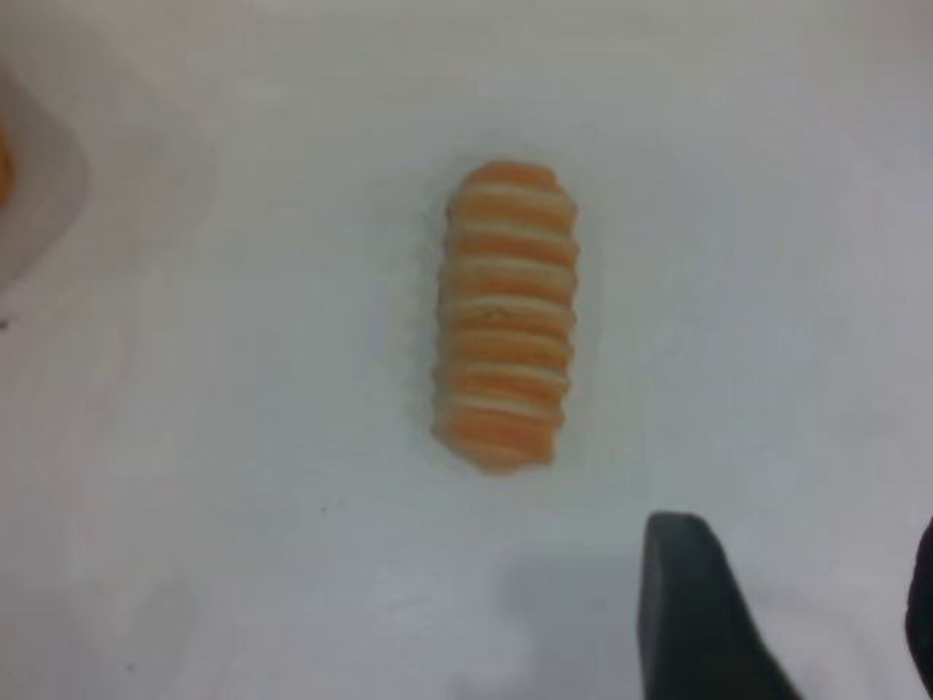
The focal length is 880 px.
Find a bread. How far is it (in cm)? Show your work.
Position in the image: (506, 276)
Opposite edges: (500, 473), (514, 164)
Apparent size = √((514 - 500)² + (473 - 164)²) = 309 px
Real size ≈ 14.6 cm
Distance = focal length · real size / apparent size = 880 · 14.6 / 309 = 41.6 cm
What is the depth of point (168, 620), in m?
0.393
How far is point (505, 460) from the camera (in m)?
0.383
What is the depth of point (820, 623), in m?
0.399
